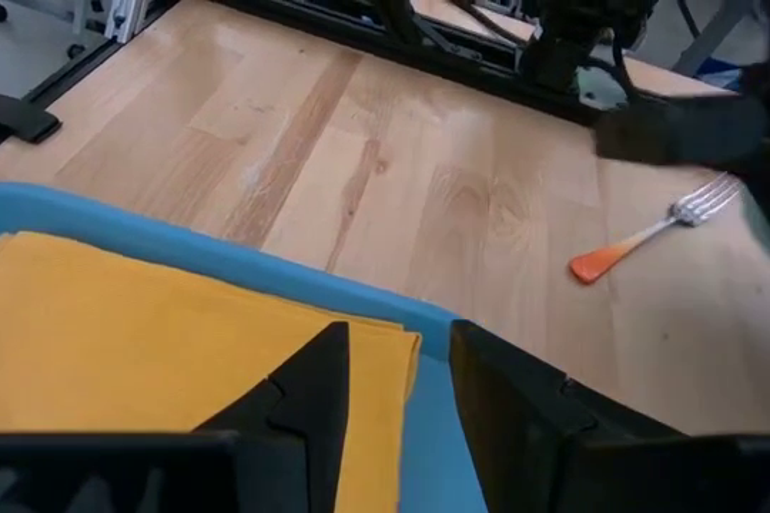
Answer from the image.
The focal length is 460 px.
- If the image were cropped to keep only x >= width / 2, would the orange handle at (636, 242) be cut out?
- no
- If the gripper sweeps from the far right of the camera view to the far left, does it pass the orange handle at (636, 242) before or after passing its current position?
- before
